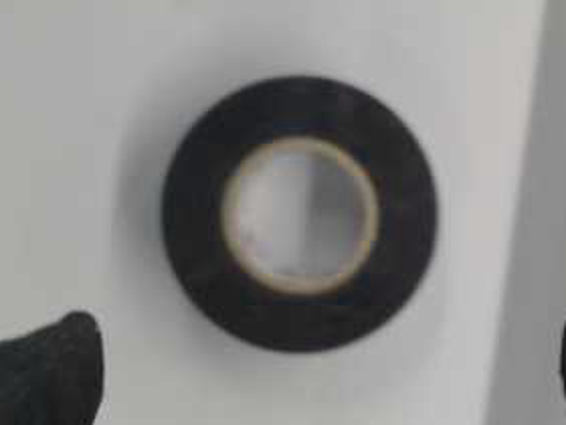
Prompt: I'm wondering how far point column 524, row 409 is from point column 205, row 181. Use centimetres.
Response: 10

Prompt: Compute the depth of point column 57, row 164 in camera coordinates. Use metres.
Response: 0.33

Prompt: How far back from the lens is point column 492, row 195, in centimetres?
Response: 32

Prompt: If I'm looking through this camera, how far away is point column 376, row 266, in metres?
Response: 0.31

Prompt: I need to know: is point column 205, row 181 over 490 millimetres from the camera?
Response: no

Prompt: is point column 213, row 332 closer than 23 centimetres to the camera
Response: no

